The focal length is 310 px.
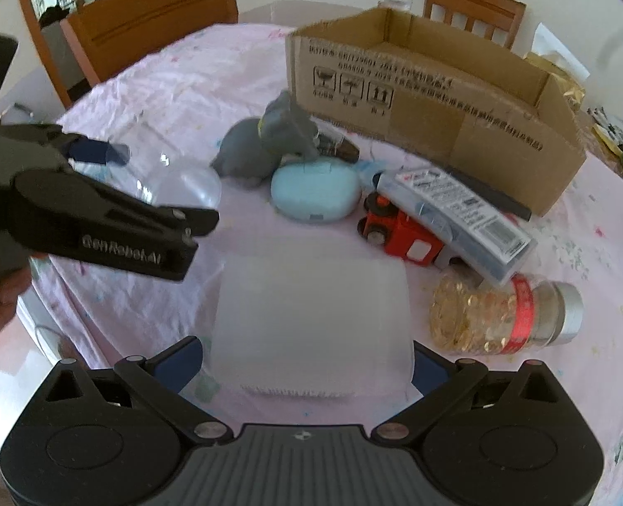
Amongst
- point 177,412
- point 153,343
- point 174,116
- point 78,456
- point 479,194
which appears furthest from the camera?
point 174,116

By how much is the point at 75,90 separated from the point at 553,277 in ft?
9.421

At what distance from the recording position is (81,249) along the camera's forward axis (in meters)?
0.090

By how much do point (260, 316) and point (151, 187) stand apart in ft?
0.385

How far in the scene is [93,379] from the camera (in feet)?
0.221

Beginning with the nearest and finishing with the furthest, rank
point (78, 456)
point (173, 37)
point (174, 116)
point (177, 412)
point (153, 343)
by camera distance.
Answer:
point (78, 456)
point (177, 412)
point (153, 343)
point (174, 116)
point (173, 37)

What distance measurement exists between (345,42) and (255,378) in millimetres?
340

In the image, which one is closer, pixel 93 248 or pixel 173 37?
pixel 93 248

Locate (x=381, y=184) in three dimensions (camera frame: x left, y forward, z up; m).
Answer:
(-0.039, 0.166, 0.038)

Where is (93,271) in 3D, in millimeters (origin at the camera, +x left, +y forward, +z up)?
(151, 175, -11)

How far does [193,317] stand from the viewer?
0.161 m

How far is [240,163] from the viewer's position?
193mm

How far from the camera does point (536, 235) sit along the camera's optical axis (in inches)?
7.93

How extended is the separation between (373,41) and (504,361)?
398mm

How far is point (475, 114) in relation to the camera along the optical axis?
0.181 m

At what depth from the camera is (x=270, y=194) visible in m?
0.211

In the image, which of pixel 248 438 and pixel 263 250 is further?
pixel 263 250

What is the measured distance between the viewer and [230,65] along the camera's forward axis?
32.7 centimetres

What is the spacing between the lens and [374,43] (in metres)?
0.345

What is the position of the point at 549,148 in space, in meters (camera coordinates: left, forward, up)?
(-0.168, 0.160, 0.077)

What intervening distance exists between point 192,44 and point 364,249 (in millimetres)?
460

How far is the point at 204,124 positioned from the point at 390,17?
310mm

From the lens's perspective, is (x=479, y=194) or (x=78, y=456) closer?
(x=78, y=456)
